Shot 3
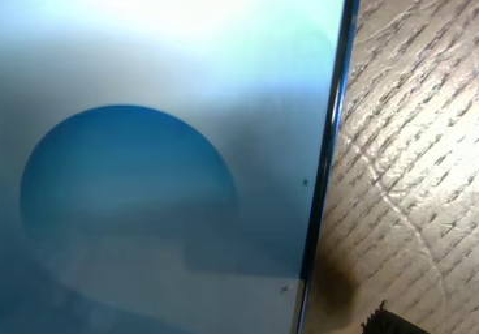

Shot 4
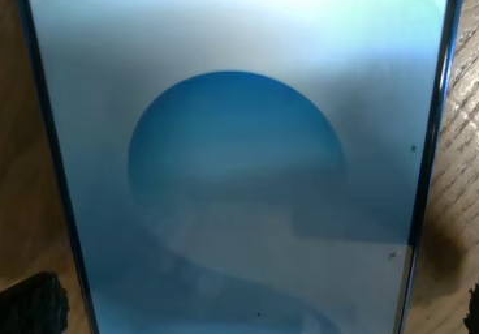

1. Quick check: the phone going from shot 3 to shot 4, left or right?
Right.
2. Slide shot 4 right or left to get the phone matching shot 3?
Left.
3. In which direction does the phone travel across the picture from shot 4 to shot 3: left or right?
Left.
